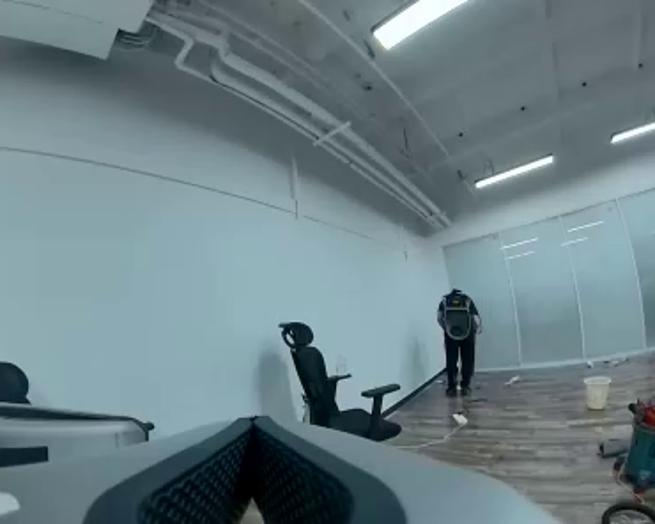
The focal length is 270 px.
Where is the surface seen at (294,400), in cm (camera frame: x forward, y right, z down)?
(185.4, -21.0, 103.9)

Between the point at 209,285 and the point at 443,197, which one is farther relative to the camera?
the point at 443,197

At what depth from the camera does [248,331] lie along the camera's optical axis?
5.534 feet

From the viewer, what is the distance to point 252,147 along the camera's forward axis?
7.137 ft

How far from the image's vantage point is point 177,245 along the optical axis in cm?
143.4

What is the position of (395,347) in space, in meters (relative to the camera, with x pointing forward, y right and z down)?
(3.309, 0.874, 1.046)

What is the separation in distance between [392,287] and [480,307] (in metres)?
2.265

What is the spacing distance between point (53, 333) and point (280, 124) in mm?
2629

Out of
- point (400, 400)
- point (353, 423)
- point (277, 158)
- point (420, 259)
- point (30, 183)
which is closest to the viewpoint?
point (30, 183)

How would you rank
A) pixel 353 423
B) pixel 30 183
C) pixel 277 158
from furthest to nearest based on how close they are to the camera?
pixel 277 158 → pixel 353 423 → pixel 30 183

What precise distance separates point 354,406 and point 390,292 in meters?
1.546

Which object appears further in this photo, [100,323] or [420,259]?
[420,259]

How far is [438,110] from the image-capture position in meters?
3.527

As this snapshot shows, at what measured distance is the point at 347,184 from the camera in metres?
3.367

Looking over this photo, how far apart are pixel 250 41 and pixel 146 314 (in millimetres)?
2016

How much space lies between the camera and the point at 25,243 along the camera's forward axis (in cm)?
76.2

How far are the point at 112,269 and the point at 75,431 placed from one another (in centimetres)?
142.4

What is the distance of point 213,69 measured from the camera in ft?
4.743

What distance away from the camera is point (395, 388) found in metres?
1.502

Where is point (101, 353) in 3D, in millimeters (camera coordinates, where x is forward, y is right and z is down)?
(951, -1070, 436)

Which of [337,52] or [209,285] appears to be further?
[337,52]

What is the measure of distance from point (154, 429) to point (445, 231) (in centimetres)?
550.5

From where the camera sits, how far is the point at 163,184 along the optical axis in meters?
1.443
